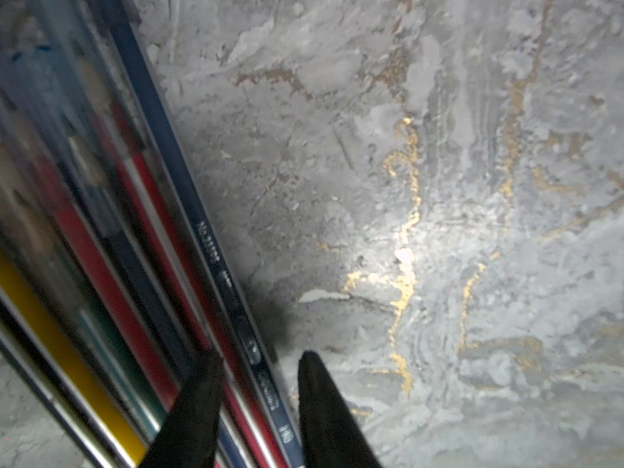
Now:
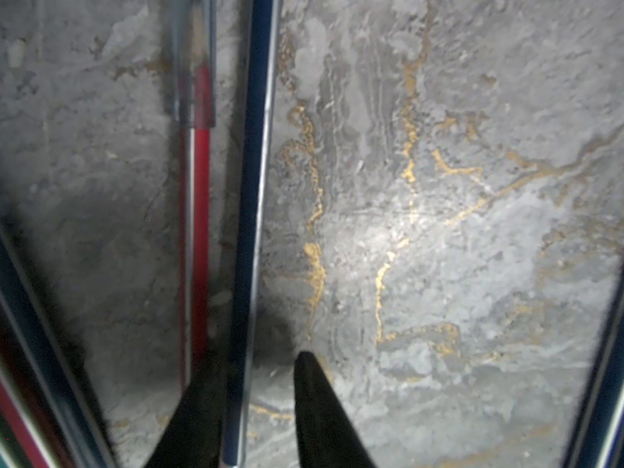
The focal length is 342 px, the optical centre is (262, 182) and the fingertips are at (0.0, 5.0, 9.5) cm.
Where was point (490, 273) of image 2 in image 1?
[579, 291]
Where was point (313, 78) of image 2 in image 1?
[422, 92]
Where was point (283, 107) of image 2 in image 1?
[391, 118]
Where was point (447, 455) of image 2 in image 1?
[518, 466]
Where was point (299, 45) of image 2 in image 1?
[412, 60]
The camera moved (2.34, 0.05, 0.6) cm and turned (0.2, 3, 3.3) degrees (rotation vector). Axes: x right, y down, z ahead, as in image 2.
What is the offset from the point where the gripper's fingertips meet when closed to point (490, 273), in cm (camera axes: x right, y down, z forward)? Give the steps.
Match in image 1: (579, 291)
Lens distortion: small
Corrected for the turn = (579, 291) rotated by (-0.2, -3, -3.3) degrees = (553, 270)
Disparity in x = 553 - 490 = 63 px
Pixels from centre = 553 - 262 = 291 px
Depth = (focal length * move right - pixels from centre * move ahead) / disparity = (342 * 2.34 - 291 * 0.6) / 63 = (800.28 - 174.6) / 63 = 625.68 / 63 = 9.9 cm
Right of the camera = (x - centre x) * depth / focal length = (490 - 262) * 9.9 / 342 = 6.6 cm
Down from the camera = (y - centre y) * depth / focal length = (273 - 182) * 9.9 / 342 = 2.6 cm
From the fingertips = (right, down, depth) - fingertips = (6.6, 2.6, 9.9) - (0.0, 5.0, 9.5) = (6.6, -2.4, 0.4) cm
Between the fingers? no
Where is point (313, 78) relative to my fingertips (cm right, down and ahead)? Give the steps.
Match in image 1: (422, 92)
Lens distortion: small
Corrected for the turn = (422, 92) rotated by (-0.2, -3, -3.3) degrees = (395, 87)
Disparity in x = 395 - 313 = 82 px
Pixels from centre = 395 - 262 = 133 px
Depth = (focal length * move right - pixels from centre * move ahead) / disparity = (342 * 2.34 - 133 * 0.6) / 82 = (800.28 - 79.8) / 82 = 720.48 / 82 = 8.8 cm
Right of the camera ~ 1.3 cm
Down from the camera ~ -2.5 cm
From the fingertips = (right, down, depth) - fingertips = (1.3, -2.5, 8.8) - (0.0, 5.0, 9.5) = (1.3, -7.5, -0.7) cm
Between the fingers? no
